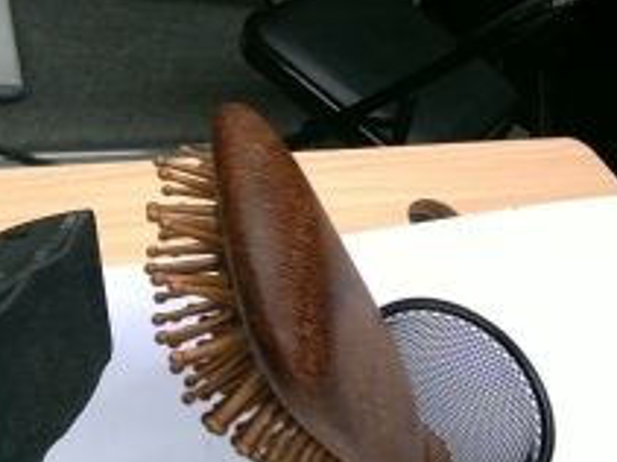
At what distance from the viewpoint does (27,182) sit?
0.400 metres

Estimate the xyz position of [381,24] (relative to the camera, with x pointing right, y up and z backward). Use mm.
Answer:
(127, 354, -1083)

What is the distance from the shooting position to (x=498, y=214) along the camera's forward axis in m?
0.481

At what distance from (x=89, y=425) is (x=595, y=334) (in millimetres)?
326

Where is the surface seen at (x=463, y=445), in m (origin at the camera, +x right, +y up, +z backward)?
(0.073, -0.101, -0.291)

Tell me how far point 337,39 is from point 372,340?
91.0 cm

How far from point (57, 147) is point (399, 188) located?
96.9 centimetres

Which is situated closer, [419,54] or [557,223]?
[557,223]

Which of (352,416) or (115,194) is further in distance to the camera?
(115,194)

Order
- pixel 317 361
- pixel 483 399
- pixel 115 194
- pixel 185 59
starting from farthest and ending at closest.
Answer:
1. pixel 185 59
2. pixel 115 194
3. pixel 483 399
4. pixel 317 361

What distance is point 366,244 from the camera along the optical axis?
420 millimetres

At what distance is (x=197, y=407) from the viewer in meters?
0.314

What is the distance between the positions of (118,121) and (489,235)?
107.8cm

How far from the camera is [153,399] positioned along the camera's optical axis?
311 millimetres

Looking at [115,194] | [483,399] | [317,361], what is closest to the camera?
[317,361]

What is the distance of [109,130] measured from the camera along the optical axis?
1.349m

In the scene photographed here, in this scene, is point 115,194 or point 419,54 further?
point 419,54

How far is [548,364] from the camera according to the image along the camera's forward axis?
0.396 m

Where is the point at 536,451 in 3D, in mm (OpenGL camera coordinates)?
(88, -86, -237)

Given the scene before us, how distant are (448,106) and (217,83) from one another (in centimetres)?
72.1

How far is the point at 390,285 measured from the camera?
15.86 inches

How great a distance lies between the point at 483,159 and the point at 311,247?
0.467 m

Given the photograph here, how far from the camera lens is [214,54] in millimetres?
1633
